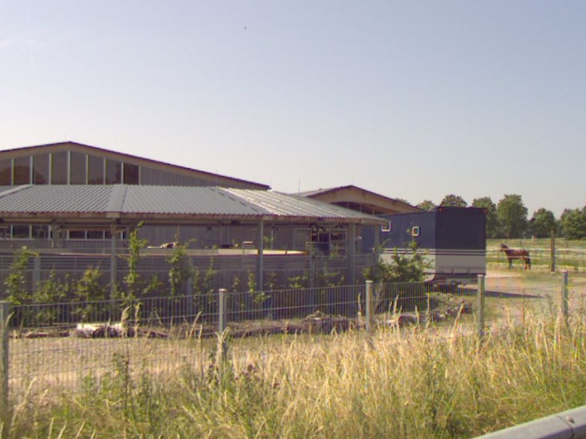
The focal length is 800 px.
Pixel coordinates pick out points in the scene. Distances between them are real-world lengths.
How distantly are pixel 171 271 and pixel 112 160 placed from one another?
33.3 metres

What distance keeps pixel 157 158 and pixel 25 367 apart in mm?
37463

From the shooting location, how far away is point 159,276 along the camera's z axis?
20.9 meters

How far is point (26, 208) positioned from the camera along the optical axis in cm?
2033

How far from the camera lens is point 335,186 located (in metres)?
51.8

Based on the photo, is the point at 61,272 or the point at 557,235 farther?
the point at 557,235

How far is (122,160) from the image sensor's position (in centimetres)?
4954

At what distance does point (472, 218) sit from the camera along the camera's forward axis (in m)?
35.3

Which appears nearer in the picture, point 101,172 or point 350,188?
point 350,188

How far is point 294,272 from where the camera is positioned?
2292 centimetres

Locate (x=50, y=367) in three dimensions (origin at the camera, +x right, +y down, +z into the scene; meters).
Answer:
(-4.11, 2.41, 13.24)

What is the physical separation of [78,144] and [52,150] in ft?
5.22

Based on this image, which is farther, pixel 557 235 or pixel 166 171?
pixel 557 235

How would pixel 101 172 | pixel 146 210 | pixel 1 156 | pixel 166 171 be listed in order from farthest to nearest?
pixel 101 172
pixel 166 171
pixel 1 156
pixel 146 210

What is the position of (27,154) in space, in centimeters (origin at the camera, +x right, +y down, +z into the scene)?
(-1612, -376, 4744)

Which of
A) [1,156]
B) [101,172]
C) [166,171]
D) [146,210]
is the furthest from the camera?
[101,172]

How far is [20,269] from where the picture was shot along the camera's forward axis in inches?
912

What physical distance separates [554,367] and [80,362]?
8.10 m

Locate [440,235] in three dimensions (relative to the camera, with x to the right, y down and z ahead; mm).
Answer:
(6260, 698, 34722)

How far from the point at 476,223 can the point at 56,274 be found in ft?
67.3

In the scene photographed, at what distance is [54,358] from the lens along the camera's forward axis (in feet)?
47.4

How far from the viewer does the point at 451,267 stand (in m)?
34.9

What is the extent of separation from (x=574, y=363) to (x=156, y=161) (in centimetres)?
4301
